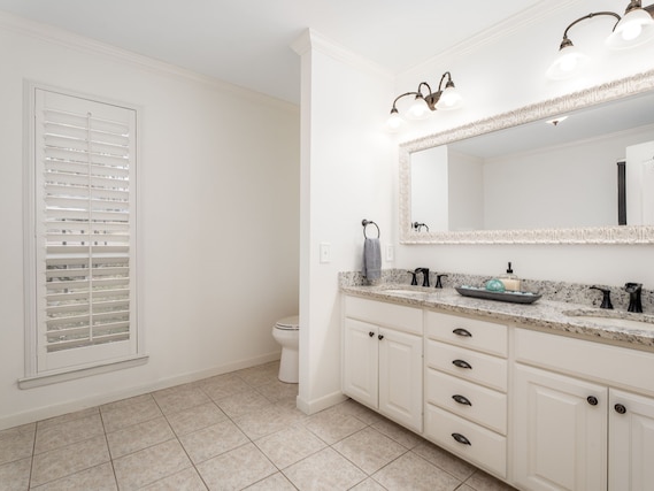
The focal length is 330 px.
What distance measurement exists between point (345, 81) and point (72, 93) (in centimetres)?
189

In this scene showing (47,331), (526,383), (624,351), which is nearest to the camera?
(624,351)

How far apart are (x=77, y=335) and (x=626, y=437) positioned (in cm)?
303

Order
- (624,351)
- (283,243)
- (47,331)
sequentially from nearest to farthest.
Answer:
(624,351)
(47,331)
(283,243)

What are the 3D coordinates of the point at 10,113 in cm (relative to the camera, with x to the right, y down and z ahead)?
(-197, -83, 216)

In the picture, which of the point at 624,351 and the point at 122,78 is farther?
the point at 122,78

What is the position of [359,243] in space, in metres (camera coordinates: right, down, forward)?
(0.25, -0.02, 2.51)

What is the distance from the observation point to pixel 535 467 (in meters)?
1.36

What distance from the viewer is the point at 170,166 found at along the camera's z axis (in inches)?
108

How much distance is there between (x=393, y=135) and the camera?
272cm

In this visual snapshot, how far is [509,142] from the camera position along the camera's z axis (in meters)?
2.03

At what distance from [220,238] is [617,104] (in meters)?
2.89

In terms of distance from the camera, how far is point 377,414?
2.24 meters

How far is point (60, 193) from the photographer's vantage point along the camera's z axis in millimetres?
2291

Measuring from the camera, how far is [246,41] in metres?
2.36

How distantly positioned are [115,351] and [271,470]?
1.53m

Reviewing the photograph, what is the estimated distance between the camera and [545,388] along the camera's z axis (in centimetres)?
132

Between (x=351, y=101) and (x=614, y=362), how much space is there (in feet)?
7.19

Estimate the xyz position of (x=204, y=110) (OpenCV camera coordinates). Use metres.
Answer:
(-1.06, -1.17, 2.91)

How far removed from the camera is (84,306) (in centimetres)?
234

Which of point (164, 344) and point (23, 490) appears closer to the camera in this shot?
point (23, 490)

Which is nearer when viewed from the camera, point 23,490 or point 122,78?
point 23,490

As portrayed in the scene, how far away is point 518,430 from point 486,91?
6.52 ft
